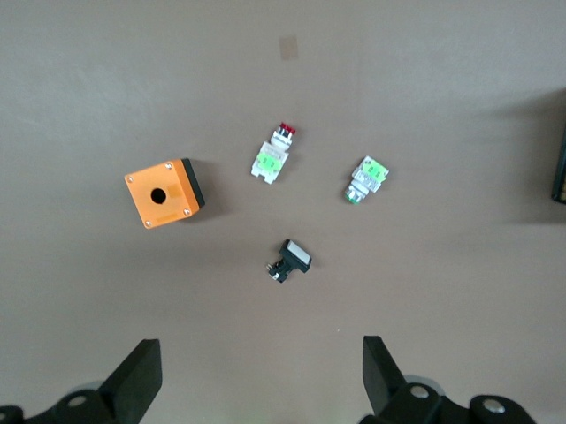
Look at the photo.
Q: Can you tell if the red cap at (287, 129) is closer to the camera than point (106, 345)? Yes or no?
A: Yes.
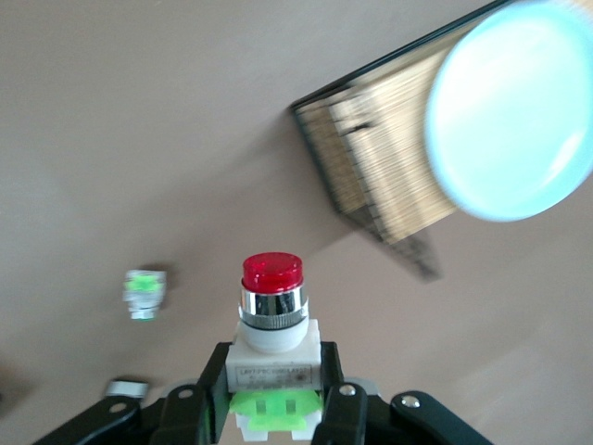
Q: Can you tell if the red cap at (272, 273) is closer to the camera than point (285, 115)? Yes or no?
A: Yes.
